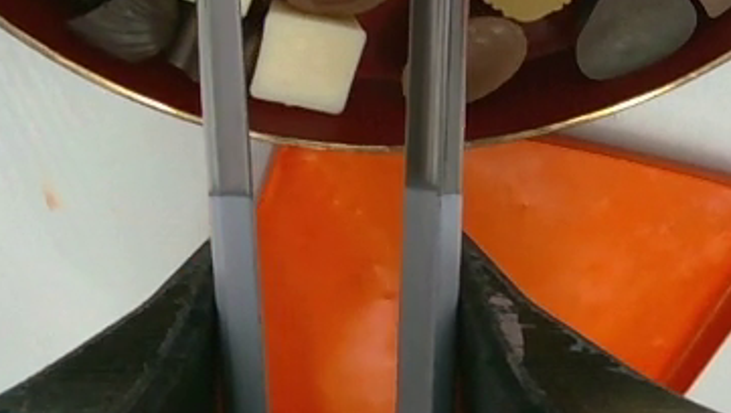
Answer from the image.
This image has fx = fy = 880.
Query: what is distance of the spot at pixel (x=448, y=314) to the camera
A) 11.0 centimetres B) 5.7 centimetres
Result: A) 11.0 centimetres
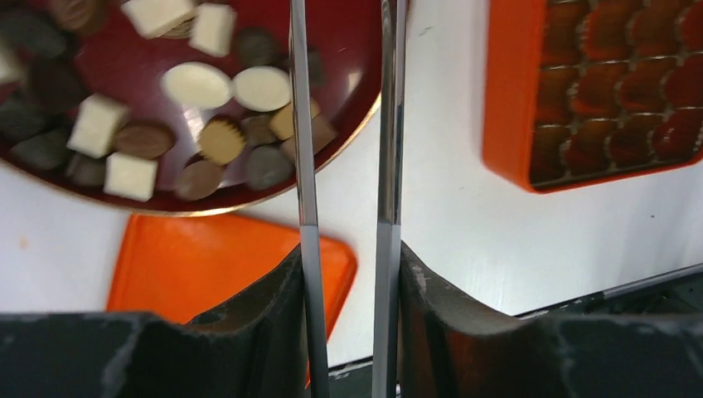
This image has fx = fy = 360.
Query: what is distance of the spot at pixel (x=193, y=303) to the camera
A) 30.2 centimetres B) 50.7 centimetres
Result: A) 30.2 centimetres
